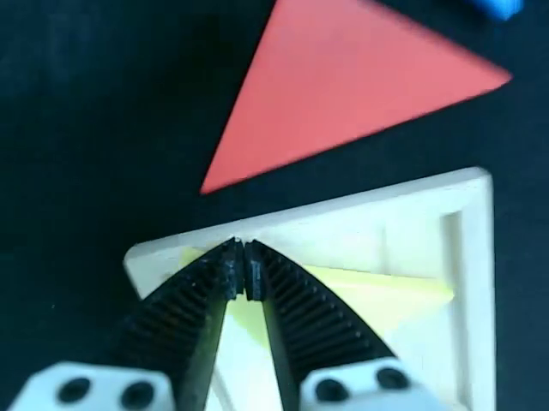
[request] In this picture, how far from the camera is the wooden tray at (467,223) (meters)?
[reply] 0.139 m
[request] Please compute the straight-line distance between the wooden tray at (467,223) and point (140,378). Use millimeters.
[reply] 118 mm
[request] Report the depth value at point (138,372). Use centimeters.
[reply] 7.6 cm
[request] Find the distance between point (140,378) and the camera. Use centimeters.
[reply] 7.4 cm
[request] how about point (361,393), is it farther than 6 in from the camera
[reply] No
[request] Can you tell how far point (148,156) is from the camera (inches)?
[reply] 5.1 in
